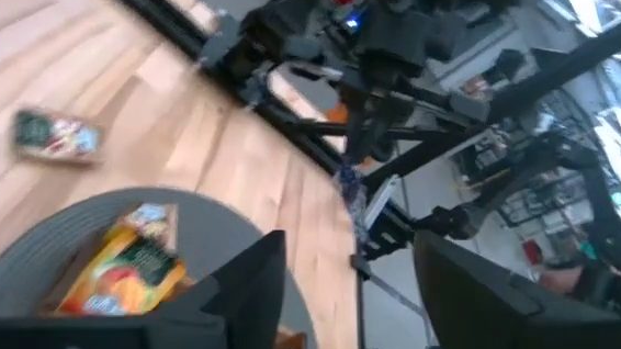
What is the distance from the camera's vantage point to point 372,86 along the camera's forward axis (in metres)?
0.31

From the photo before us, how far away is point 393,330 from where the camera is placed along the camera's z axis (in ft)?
6.76

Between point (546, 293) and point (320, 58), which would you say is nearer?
point (546, 293)

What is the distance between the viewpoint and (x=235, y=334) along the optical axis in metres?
0.06

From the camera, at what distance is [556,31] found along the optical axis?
4.37m

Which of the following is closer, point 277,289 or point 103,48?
point 277,289

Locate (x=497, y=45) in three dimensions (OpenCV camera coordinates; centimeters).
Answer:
(254.8, -175.4, 479.0)

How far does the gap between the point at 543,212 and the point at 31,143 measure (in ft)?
18.85

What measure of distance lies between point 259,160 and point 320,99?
8.056 ft

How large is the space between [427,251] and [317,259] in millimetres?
507

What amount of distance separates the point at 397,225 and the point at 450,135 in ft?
0.90

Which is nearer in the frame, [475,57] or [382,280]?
[382,280]

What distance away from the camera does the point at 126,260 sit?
29.0 cm

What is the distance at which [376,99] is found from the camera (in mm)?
310

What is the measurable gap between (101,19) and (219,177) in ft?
0.87

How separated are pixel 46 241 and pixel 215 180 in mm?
220

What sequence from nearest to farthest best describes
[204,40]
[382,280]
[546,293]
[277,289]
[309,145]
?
[546,293], [277,289], [204,40], [309,145], [382,280]

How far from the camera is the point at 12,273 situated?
0.932 feet

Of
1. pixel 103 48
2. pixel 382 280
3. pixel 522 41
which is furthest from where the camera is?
pixel 522 41

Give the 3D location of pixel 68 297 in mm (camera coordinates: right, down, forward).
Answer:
(-180, 92, 263)

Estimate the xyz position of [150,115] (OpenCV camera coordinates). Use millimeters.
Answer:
(-210, -77, 473)

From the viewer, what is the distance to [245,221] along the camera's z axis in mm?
500

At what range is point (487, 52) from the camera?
4821 millimetres
